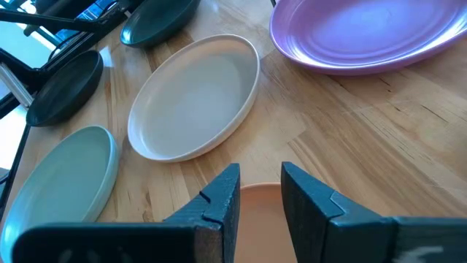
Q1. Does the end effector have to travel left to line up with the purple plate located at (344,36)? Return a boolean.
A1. false

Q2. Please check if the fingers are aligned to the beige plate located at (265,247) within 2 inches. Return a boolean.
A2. false

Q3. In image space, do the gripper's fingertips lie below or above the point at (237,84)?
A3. The gripper's fingertips appear below the point at (237,84) in the photo.

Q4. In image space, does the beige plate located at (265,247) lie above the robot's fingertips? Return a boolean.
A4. False.

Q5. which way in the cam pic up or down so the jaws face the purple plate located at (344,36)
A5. Move the hand up.

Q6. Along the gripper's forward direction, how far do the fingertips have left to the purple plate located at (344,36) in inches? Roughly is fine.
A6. 6 inches along the approach axis.

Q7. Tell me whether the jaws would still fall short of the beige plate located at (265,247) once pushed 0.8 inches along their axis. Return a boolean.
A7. true

